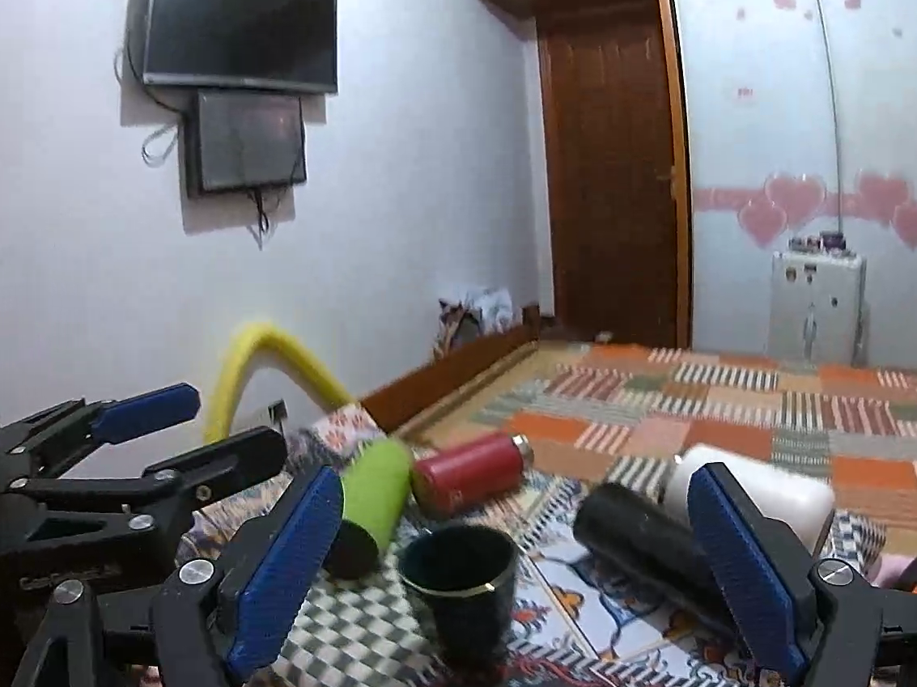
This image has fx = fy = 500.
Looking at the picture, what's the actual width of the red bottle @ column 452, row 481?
Around 6.1 cm.
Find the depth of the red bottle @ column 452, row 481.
Around 46.2 cm.
